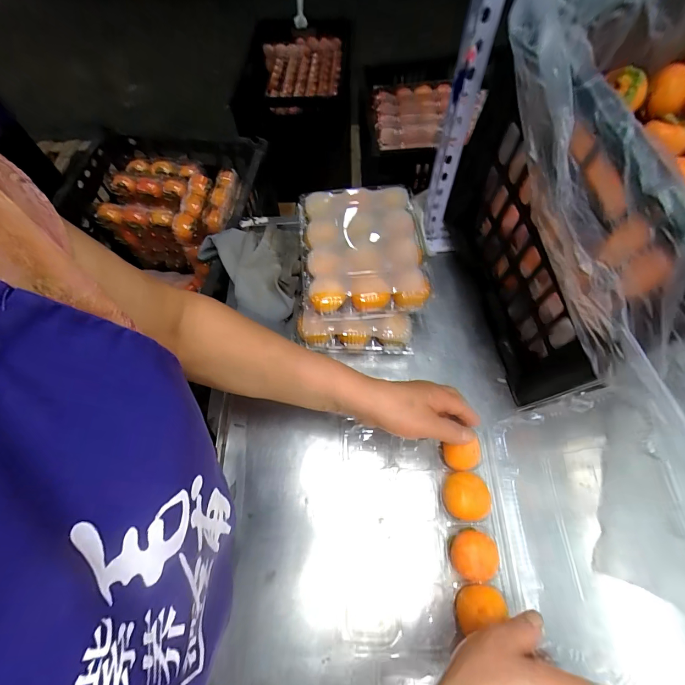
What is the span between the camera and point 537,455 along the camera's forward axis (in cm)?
42.0

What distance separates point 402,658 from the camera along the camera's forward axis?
0.340 meters

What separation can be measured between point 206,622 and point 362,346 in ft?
1.068

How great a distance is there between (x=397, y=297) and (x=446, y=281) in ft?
0.592

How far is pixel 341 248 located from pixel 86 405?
35.5 centimetres

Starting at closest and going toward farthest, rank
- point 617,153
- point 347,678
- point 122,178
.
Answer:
point 617,153 < point 347,678 < point 122,178

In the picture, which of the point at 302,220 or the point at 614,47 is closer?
the point at 614,47

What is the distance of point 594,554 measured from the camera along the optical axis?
389 millimetres

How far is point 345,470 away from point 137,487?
0.278 meters

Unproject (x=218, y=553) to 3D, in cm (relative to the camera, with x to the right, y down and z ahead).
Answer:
(-9.5, 16.2, 27.2)

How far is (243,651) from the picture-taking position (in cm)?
34.5

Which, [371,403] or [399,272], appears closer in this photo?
[371,403]

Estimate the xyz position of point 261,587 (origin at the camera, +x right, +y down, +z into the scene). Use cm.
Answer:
(-8.7, 26.2, 37.9)

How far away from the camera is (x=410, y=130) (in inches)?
33.68

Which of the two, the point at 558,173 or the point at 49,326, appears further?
the point at 558,173

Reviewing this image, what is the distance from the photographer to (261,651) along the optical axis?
1.140ft

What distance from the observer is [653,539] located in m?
0.383

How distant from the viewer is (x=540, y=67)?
0.270 m

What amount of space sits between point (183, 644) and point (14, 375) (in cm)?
16.8

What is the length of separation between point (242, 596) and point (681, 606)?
1.475ft

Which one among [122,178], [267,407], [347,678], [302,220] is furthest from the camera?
[122,178]

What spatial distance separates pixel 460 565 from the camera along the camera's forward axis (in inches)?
13.82

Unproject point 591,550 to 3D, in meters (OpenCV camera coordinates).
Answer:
(0.275, 0.229, 0.392)
